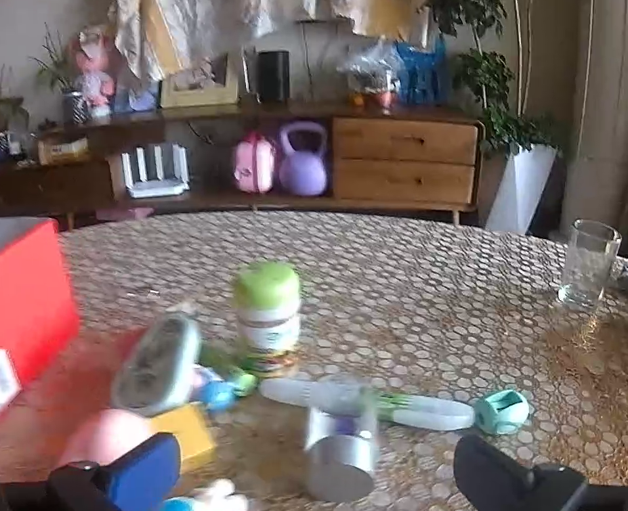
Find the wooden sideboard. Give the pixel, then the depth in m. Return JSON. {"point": [405, 141], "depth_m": 1.54}
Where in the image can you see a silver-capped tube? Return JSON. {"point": [341, 456]}
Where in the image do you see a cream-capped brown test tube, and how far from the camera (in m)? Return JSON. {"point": null, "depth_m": null}
